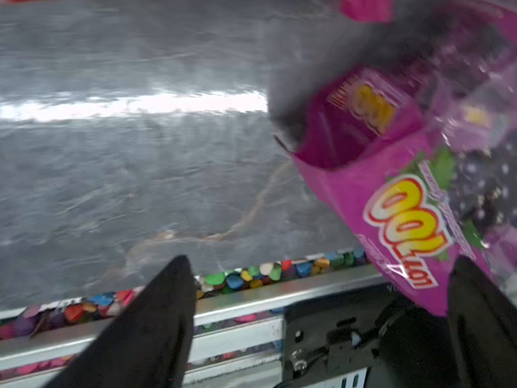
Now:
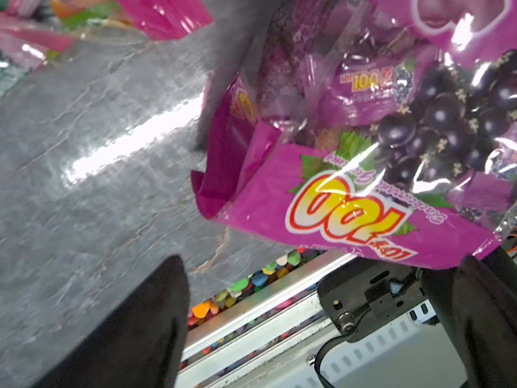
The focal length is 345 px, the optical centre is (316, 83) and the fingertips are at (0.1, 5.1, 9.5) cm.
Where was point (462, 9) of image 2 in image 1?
out of view
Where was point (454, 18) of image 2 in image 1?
out of view
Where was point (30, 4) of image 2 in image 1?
out of view
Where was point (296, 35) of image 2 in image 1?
[435, 60]
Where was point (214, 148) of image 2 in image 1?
[311, 122]
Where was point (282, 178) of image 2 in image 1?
[392, 163]
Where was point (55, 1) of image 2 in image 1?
out of view
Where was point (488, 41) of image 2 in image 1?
out of view
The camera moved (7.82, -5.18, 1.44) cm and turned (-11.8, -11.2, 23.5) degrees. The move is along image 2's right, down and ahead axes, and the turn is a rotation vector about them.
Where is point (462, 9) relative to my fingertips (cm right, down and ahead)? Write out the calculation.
In image 1: out of view, so can't triangulate
Estimated depth ≈ 10.6 cm
Right of the camera ≈ 4.5 cm
Down from the camera ≈ -2.1 cm
Offset = (right, down, depth) − fingertips = (4.5, -2.1, 10.6) − (0.1, 5.1, 9.5) = (4.4, -7.2, 1.1) cm
Would closing now pinch that exact spot? no
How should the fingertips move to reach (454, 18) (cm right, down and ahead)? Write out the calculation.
In image 1: out of view, so can't triangulate
Estimated depth ≈ 10.6 cm
Right of the camera = (x − centre x) × depth ÷ focal length = (454 − 316) × 10.6 ÷ 345 = 4.2 cm
Down from the camera = (y − centre y) × depth ÷ focal length = (18 − 83) × 10.6 ÷ 345 = -2.0 cm
Offset = (right, down, depth) − fingertips = (4.2, -2.0, 10.6) − (0.1, 5.1, 9.5) = (4.1, -7.1, 1.1) cm
Would closing now pinch that exact spot? no
